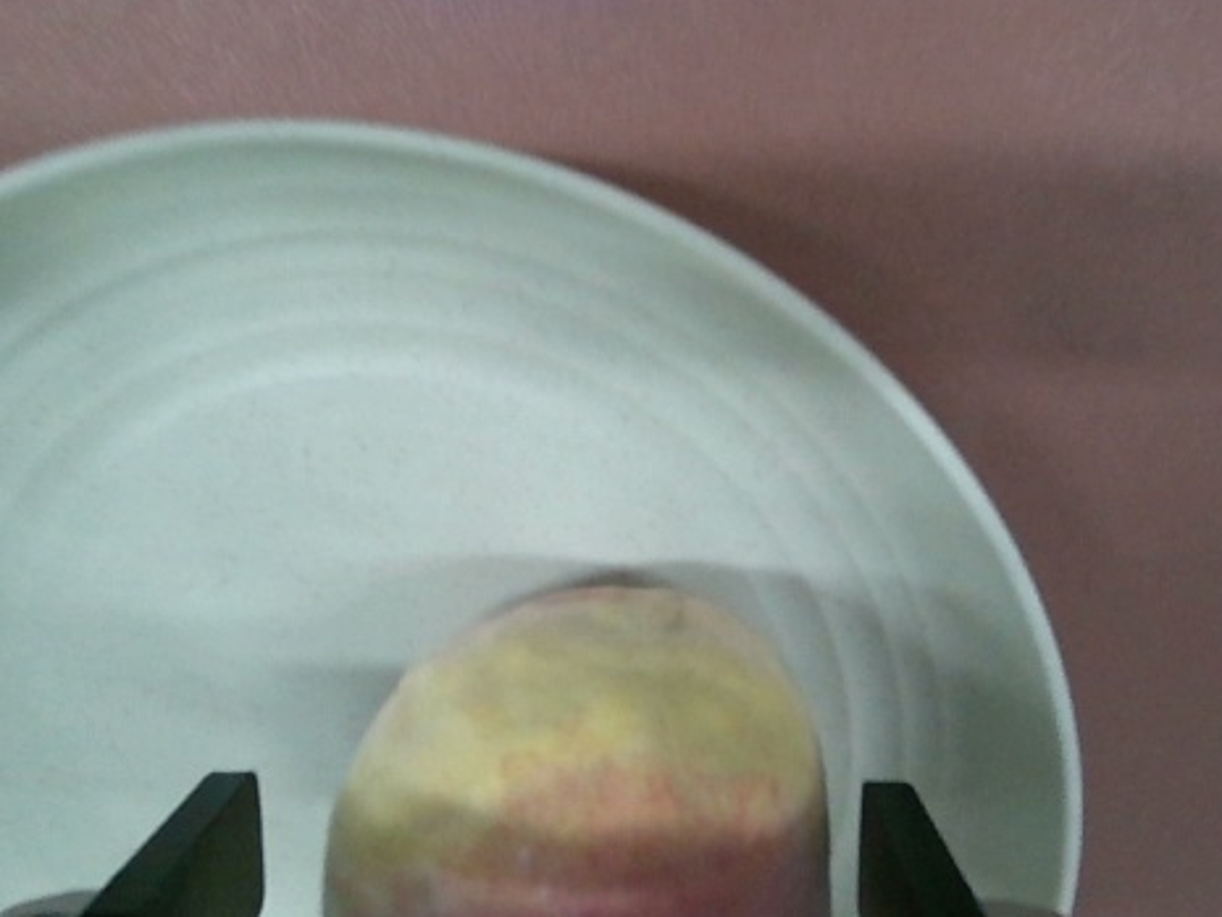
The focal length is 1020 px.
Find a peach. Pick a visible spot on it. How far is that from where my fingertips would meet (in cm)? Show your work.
Where the fingertips would meet: pixel (570, 799), depth ≈ 16.4 cm
Peach: pixel (582, 834), depth ≈ 12.7 cm
Forward = object depth − fingertip depth = 12.7 − 16.4 = -3.7 cm
Right of the fingertips ≈ 0.4 cm
Down from the fingertips ≈ -0.9 cm
Straight-line distance = √(forward² + right² + down²) = √((-3.7)² + 0.4² + (-0.9)²) = 3.8 cm
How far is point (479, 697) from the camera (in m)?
0.139
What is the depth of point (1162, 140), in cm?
15.1
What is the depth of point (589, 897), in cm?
12.6
